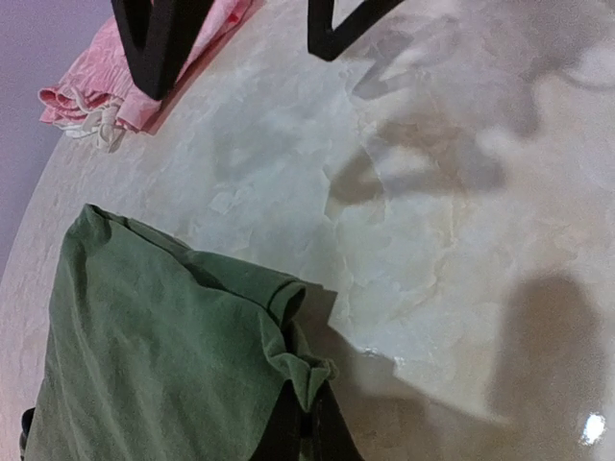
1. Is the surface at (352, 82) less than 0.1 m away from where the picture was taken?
Nope.
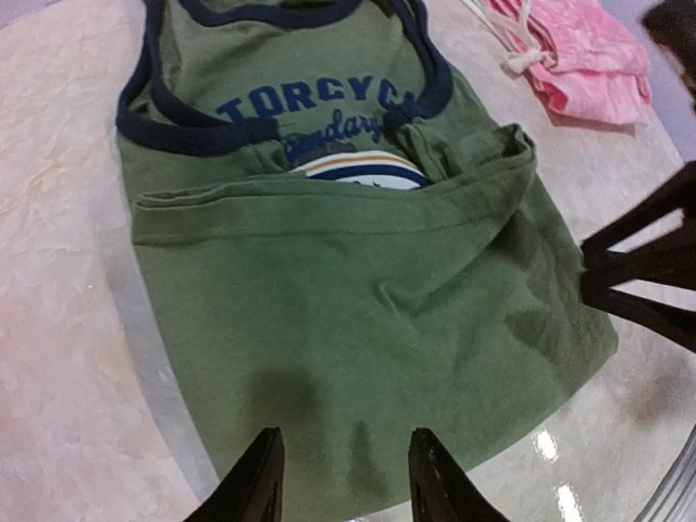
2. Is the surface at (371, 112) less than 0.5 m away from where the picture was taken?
Yep.
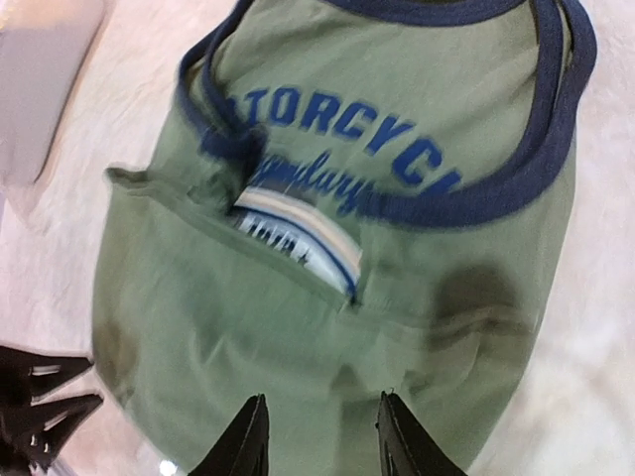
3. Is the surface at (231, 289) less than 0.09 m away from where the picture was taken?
Nope.
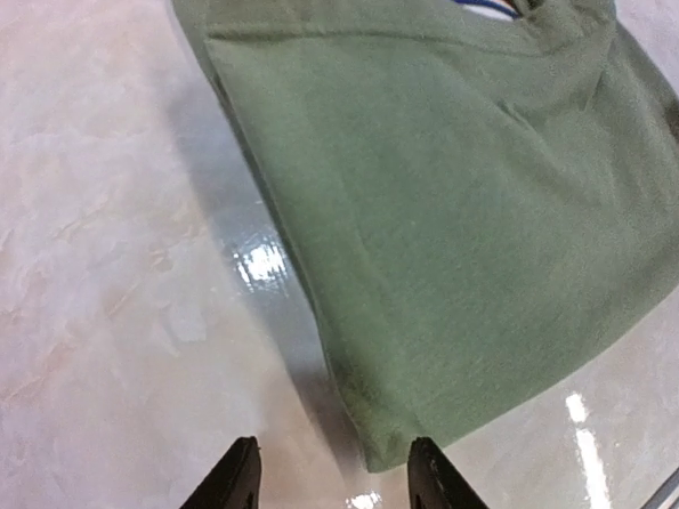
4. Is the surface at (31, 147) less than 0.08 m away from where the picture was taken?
Nope.
